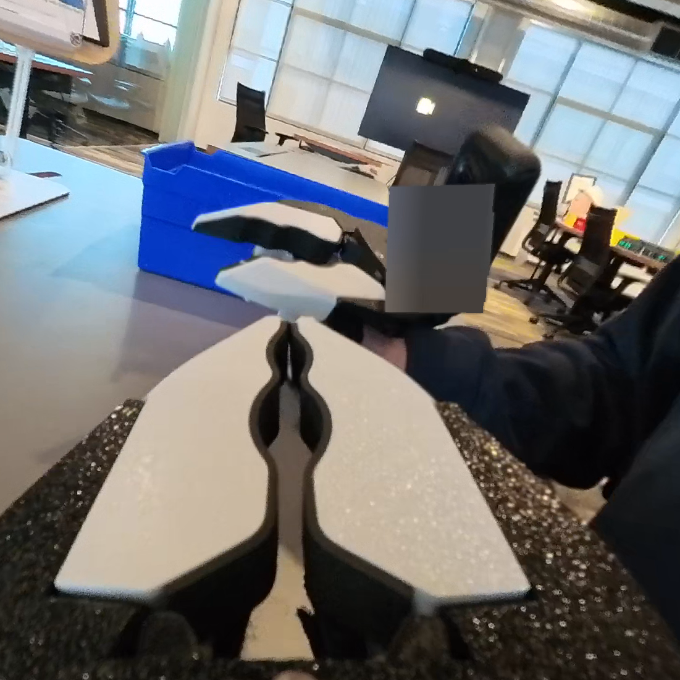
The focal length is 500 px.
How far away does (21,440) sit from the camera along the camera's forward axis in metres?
0.210

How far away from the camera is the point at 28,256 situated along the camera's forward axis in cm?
38.8

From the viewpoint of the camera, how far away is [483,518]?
0.075m

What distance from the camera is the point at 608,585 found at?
0.222 feet

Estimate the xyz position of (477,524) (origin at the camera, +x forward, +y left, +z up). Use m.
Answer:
(0.074, -0.019, -0.027)

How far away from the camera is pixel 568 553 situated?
0.071 m

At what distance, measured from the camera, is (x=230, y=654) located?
6.29 inches

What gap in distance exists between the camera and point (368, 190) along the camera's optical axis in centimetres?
220.0

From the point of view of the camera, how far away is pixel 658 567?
0.722 ft

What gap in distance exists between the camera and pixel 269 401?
0.098m

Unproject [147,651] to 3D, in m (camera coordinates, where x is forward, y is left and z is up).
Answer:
(0.054, 0.022, -0.036)
